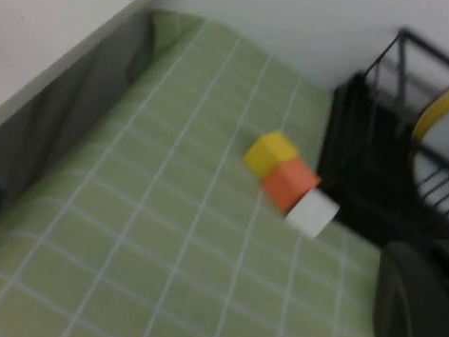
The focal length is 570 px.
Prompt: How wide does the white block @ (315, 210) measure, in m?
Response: 0.041 m.

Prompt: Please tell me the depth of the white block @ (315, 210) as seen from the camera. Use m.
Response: 0.548 m.

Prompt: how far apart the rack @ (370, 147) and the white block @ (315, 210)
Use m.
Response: 0.118 m.

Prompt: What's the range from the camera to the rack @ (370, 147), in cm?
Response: 61.9 cm.

